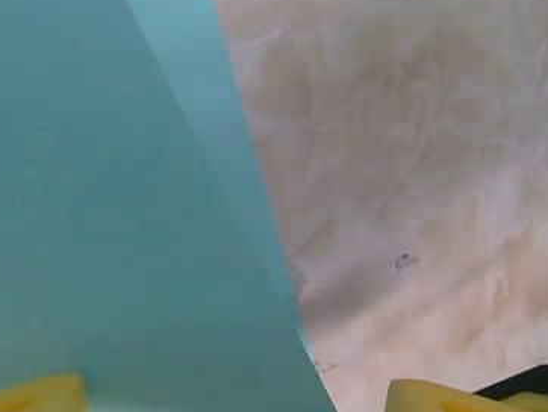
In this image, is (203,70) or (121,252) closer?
(121,252)

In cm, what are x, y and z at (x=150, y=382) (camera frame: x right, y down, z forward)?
(-2.0, 2.8, 9.6)

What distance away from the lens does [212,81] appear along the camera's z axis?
0.541 feet

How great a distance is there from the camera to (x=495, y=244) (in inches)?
10.87

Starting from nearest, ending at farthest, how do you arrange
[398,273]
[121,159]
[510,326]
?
1. [121,159]
2. [398,273]
3. [510,326]

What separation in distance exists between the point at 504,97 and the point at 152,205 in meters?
0.221

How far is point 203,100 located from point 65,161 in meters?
0.083

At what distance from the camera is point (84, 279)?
90 mm

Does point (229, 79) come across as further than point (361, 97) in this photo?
No

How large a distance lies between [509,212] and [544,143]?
0.142 feet

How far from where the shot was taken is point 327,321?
20.7 cm

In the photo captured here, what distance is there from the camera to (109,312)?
9.2 centimetres

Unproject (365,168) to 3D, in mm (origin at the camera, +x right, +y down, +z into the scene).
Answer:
(32, -13, 212)

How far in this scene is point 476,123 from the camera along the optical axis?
254 mm

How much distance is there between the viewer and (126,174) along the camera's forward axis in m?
0.086

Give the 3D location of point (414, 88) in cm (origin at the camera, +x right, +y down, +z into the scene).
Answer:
(5.2, -4.4, 22.4)

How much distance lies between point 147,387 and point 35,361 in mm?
18

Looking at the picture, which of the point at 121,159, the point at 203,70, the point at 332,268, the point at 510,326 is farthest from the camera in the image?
the point at 510,326

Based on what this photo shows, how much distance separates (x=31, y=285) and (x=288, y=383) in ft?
0.146

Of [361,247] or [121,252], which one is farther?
[361,247]

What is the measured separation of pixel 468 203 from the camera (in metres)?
0.257

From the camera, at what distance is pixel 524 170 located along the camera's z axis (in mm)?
286
